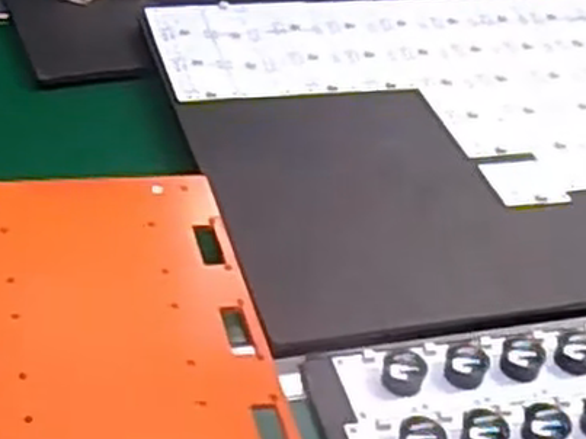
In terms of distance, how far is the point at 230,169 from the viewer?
0.66 meters

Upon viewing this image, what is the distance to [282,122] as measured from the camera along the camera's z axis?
704 mm

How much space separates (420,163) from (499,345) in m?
0.17

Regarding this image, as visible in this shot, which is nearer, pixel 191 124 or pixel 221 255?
pixel 221 255

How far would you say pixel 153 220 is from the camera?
53.5cm

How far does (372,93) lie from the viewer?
0.76m

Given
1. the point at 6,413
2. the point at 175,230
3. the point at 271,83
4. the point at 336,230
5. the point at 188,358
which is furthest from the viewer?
the point at 271,83

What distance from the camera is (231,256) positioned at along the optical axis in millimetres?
534

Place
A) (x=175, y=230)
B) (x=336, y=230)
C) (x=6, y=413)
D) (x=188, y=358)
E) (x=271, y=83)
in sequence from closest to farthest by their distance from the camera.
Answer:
(x=6, y=413) → (x=188, y=358) → (x=175, y=230) → (x=336, y=230) → (x=271, y=83)

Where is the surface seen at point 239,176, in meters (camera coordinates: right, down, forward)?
(-0.036, -0.028, 0.653)

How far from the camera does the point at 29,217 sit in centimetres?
51.9

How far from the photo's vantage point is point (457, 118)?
0.74 metres

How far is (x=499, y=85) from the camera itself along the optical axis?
78.4 cm

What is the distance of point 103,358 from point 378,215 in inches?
9.86

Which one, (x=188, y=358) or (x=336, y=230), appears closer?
(x=188, y=358)

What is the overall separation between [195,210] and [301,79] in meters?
0.24

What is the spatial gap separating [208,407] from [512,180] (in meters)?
0.32

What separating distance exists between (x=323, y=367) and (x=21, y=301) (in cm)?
17.3

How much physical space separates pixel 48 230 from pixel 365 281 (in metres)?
0.21

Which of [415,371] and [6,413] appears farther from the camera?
[415,371]

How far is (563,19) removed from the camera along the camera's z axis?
88.2cm

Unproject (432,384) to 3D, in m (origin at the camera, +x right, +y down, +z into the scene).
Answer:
(0.072, 0.087, 0.547)

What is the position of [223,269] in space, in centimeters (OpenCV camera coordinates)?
(-3.7, 2.6, 52.3)
